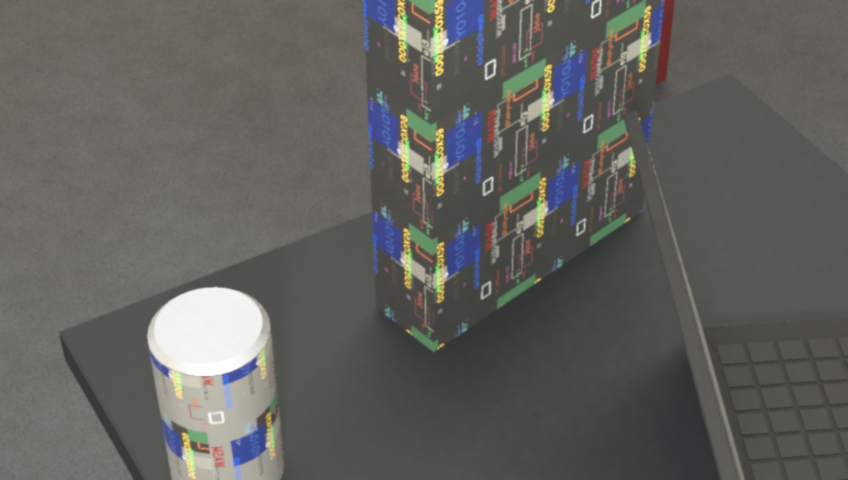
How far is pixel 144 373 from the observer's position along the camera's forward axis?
1052mm

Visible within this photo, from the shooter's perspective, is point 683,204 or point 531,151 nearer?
point 531,151

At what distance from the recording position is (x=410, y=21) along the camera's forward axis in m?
0.905

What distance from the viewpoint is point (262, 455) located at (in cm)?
95.0

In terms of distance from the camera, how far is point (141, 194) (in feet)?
8.483

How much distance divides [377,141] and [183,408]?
19.7cm

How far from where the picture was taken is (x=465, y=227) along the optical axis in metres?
1.015

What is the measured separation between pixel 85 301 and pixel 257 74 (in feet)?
1.874

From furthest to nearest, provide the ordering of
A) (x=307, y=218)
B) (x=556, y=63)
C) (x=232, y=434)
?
(x=307, y=218) → (x=556, y=63) → (x=232, y=434)

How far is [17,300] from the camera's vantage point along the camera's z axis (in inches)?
95.21

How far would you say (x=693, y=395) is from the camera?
1.034m

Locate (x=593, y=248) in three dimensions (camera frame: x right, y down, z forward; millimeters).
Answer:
(113, 6, 1132)

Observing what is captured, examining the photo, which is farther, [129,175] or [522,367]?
[129,175]

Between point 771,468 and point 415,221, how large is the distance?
0.251 metres

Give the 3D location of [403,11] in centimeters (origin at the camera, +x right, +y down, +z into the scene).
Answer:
(-1.1, -12.2, 90.6)

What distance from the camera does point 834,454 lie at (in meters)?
0.982

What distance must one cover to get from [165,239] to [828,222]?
4.962ft
